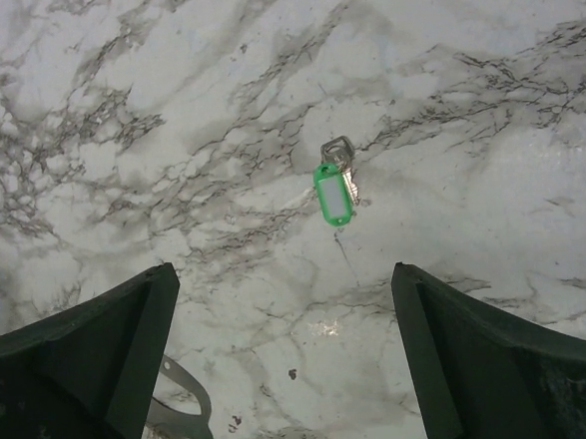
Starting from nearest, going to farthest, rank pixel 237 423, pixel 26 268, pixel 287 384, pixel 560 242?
pixel 560 242
pixel 287 384
pixel 237 423
pixel 26 268

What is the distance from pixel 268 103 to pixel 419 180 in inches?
5.42

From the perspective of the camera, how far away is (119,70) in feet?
1.295

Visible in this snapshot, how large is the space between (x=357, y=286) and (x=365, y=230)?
43 mm

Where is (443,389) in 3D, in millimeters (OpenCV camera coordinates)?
(38, 43, 97)

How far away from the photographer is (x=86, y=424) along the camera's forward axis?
0.086 meters

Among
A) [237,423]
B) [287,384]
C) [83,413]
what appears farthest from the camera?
[237,423]

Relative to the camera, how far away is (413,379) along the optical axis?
0.125 meters

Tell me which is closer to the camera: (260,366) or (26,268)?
(260,366)

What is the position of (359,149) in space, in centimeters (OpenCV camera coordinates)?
(5.0, -5.2, 29.1)

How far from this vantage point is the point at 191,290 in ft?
1.210

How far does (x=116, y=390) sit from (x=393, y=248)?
22.0 cm

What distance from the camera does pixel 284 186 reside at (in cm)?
32.0

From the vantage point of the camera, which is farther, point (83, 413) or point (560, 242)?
point (560, 242)

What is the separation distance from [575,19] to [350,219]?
0.605 feet

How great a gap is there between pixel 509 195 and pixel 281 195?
0.166m

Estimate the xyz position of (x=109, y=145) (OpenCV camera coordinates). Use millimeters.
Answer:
(-190, -77, 406)

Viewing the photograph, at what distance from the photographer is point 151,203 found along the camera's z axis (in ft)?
1.262

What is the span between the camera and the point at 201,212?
358mm

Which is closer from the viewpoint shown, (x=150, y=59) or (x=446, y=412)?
(x=446, y=412)

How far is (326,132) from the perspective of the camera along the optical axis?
301 mm

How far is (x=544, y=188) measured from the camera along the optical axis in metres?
0.240

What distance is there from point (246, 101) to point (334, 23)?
94mm
